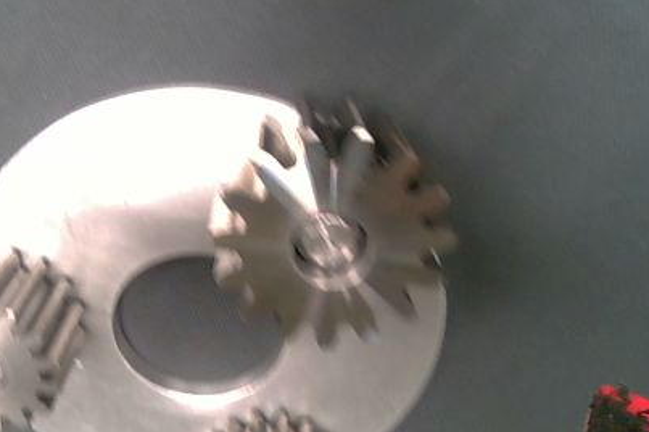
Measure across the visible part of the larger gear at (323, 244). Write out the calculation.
Real size ≈ 4.5 cm
Opposite edges: (278, 318), (393, 133)
Size in the image = √((393 − 278)² + (318 − 133)²) = 218 px
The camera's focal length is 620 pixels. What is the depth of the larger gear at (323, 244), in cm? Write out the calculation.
Distance from the camera = focal length × real size ÷ size in the image = 620 × 4.5 ÷ 218 = 12.8 cm
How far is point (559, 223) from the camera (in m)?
0.167
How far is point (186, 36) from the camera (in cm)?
14.6
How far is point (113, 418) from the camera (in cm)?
19.4
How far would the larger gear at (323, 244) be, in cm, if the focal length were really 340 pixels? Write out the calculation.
Distance from the camera = focal length × real size ÷ size in the image = 340 × 4.5 ÷ 218 = 7.0 cm
